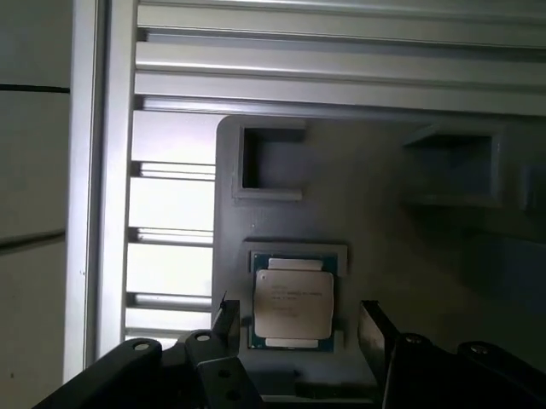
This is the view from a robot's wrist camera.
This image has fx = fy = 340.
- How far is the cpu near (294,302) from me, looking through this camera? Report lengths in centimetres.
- About 18.1 centimetres from the camera.
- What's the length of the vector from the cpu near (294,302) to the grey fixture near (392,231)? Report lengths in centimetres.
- roughly 7.0 centimetres
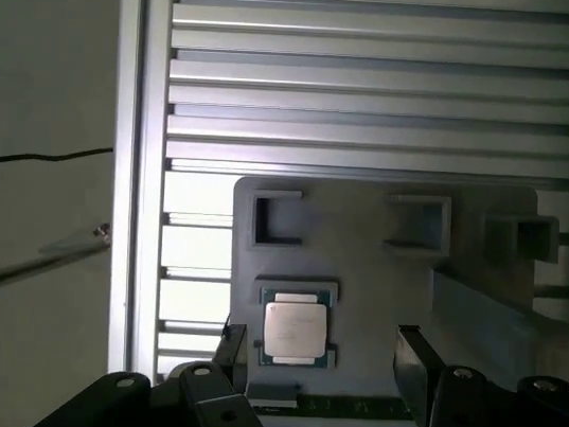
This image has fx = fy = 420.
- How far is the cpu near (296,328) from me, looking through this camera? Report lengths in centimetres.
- About 28.6 centimetres from the camera.
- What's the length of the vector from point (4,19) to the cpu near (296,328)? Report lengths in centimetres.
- roughly 129.3 centimetres
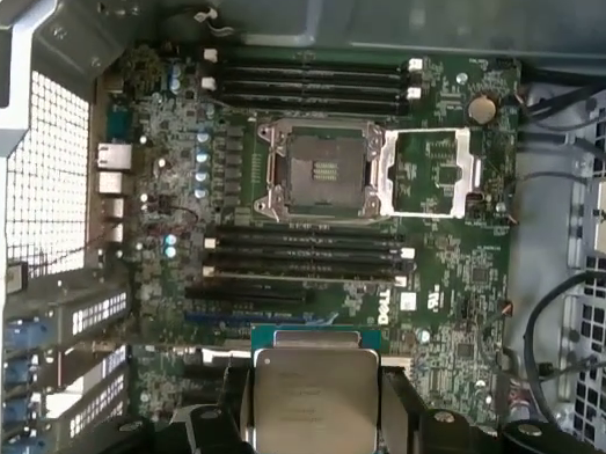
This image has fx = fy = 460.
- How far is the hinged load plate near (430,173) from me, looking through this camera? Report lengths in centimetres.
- About 35.3 centimetres from the camera.
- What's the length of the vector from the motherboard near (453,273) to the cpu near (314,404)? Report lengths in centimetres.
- roughly 22.9 centimetres
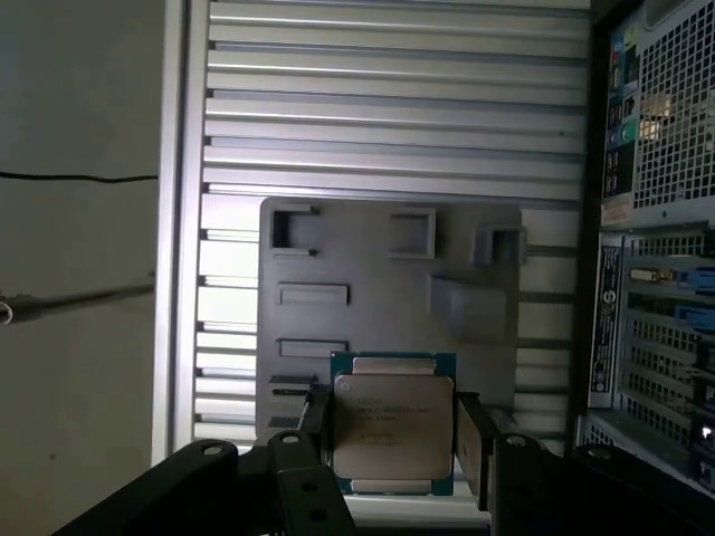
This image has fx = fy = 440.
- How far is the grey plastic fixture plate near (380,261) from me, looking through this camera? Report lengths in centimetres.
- About 36.8 centimetres from the camera.
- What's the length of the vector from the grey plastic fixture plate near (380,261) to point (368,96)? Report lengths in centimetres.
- roughly 13.9 centimetres
